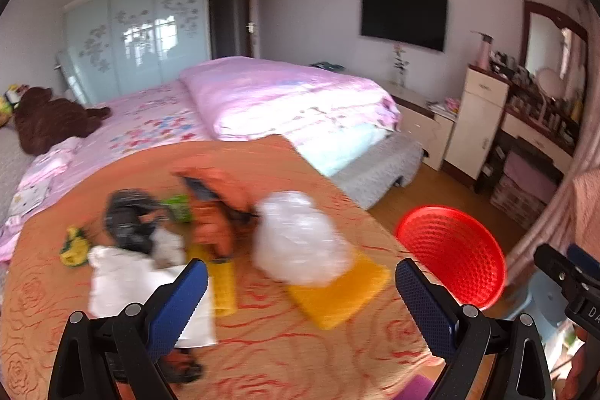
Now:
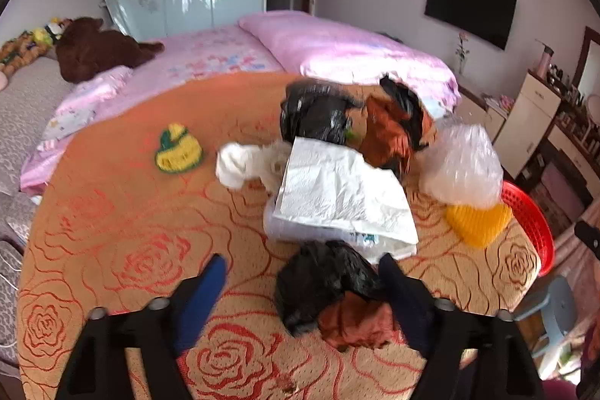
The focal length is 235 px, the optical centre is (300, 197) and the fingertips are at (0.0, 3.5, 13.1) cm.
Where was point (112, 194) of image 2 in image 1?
[44, 282]
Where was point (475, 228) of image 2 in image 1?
[313, 307]
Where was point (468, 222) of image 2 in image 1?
[305, 300]
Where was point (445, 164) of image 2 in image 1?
[266, 242]
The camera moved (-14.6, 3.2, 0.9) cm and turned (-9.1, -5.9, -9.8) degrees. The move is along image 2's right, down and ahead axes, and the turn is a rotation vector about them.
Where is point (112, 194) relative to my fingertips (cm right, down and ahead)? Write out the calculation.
Same point in image 1: (44, 282)
Lens distortion: too large to triangulate
Depth ≈ 18.8 cm
Right of the camera ≈ -19.8 cm
Down from the camera ≈ -0.3 cm
From the fingertips = (right, down, depth) - fingertips = (-19.8, -0.3, 18.8) - (0.0, 3.5, 13.1) = (-19.8, -3.8, 5.7) cm
Would closing now pinch that exact spot? no
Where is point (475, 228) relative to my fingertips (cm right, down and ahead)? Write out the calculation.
Same point in image 1: (313, 307)
Lens distortion: too large to triangulate
Depth ≈ 17.7 cm
Right of the camera ≈ 16.6 cm
Down from the camera ≈ 2.9 cm
From the fingertips = (right, down, depth) - fingertips = (16.6, 2.9, 17.7) - (0.0, 3.5, 13.1) = (16.6, -0.6, 4.6) cm
Would closing now pinch that exact spot? no
